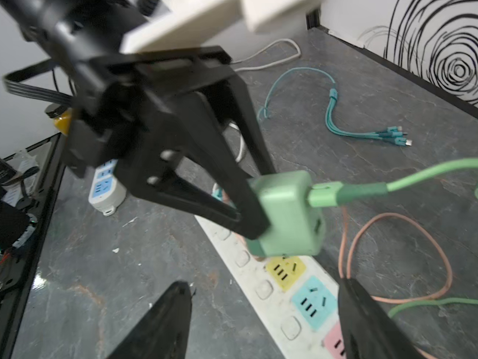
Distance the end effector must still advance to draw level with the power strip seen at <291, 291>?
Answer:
Approximately 4.0 inches.
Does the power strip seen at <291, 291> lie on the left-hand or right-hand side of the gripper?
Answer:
Right, I think.
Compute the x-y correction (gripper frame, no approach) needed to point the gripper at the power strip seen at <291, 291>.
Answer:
Shift 1.1 inches right and 5.7 inches down.
